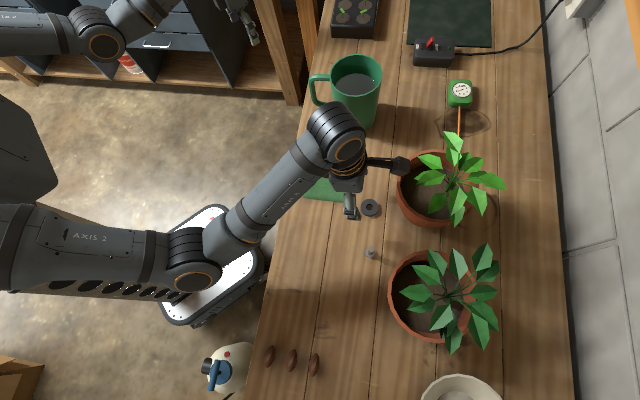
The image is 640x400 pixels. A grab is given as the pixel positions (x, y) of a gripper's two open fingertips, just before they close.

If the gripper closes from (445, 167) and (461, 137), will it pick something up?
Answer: Yes

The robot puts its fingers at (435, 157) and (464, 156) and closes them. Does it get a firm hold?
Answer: Yes

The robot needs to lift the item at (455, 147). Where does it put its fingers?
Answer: [[434, 147], [463, 148]]

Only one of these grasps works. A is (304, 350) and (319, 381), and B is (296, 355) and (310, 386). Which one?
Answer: A

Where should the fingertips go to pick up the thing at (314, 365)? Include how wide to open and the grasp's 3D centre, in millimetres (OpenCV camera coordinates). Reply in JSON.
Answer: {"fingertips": [[304, 365], [325, 361]], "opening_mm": 42, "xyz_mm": [-10, 321, 619]}

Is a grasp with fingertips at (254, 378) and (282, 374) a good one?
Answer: No

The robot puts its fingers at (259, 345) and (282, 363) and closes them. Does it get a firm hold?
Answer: Yes

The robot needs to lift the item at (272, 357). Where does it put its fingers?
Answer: [[260, 358], [281, 352]]

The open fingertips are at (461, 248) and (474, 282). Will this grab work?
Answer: Yes

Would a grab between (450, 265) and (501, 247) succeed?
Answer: Yes

